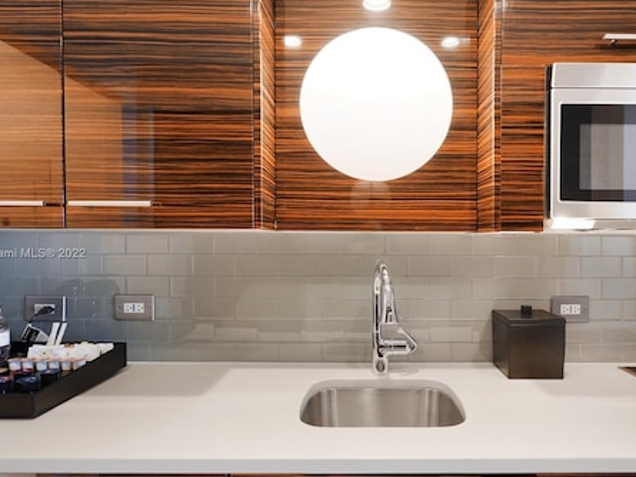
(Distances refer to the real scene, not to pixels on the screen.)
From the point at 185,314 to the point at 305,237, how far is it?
485 mm

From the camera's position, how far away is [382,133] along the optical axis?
1661 millimetres

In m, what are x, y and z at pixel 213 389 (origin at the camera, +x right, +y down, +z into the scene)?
(-0.30, 0.43, 1.50)

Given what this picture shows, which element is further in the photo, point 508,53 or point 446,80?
point 446,80

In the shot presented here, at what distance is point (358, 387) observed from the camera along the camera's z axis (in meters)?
1.59

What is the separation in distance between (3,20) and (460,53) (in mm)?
1264

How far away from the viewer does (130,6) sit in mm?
1425

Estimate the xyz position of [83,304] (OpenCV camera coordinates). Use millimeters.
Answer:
(-789, 227, 1820)

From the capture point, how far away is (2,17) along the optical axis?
144 cm

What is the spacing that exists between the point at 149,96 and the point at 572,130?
1.09 m

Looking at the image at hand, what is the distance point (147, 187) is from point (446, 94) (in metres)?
0.93

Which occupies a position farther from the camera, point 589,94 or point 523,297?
point 523,297

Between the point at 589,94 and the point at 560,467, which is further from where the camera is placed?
the point at 589,94

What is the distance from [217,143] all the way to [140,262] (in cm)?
62

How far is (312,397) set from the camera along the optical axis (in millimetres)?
1559

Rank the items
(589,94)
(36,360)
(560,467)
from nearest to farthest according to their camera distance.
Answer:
1. (560,467)
2. (589,94)
3. (36,360)

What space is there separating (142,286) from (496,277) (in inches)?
47.2

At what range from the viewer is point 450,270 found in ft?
5.64

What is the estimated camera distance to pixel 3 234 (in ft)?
6.04

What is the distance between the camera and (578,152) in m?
1.24

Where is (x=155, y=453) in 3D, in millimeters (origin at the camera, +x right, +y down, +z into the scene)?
(-329, 438, 1071)

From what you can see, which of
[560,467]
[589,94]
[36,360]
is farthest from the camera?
[36,360]

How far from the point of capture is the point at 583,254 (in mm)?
1682
